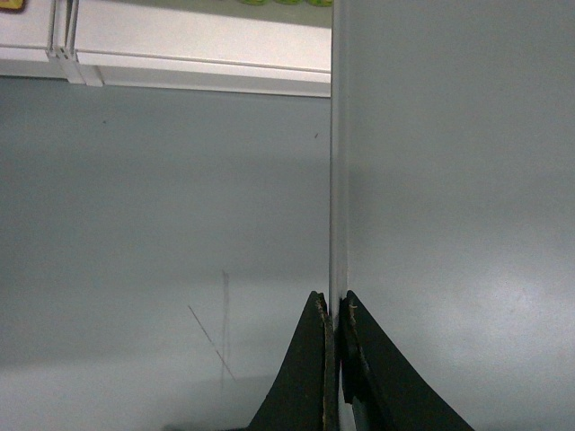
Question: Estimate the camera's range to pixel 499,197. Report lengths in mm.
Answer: It's 124 millimetres away.

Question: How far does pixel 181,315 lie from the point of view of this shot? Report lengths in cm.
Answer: Approximately 88.4 centimetres.

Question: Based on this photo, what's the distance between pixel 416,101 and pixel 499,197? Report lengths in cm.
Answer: Somewhere around 4.4 centimetres.

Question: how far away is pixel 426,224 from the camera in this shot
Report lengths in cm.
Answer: Pixel 426,224 sits about 11.7 centimetres away.

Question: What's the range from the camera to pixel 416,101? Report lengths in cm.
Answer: Pixel 416,101 sits about 12.8 centimetres away.

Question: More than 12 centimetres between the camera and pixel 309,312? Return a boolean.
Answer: false

